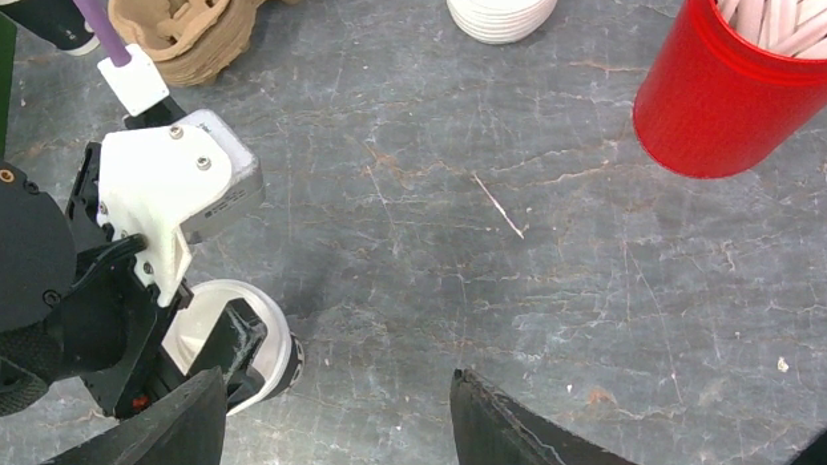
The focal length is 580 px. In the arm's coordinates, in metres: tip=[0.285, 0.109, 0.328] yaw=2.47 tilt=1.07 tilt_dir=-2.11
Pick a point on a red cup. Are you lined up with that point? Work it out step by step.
Red cup: pixel (733, 108)
Where the gripper would land, going straight down: (434, 404)
Gap right in the picture ≈ 0.191 m
Gap up in the picture ≈ 0.174 m
Picture right, in the arm's axes = (cos(yaw), sin(yaw)) = (cos(2.47), sin(2.47)) = (-0.783, 0.622)
Picture up, in the arm's axes = (-sin(yaw), cos(yaw)) = (-0.622, -0.783)
Move = gap right × picture right + gap up × picture up = 0.191 × (-0.783, 0.622) + 0.174 × (-0.622, -0.783) = (-0.258, -0.017) m
Target = tip + move = (0.285, 0.109) + (-0.258, -0.017) = (0.027, 0.092) m
Length of the move = √((-0.258)² + (-0.017)²) = 0.259 m
Lined up (within 0.02 m)? 0.259 ≥ 0.02, so no
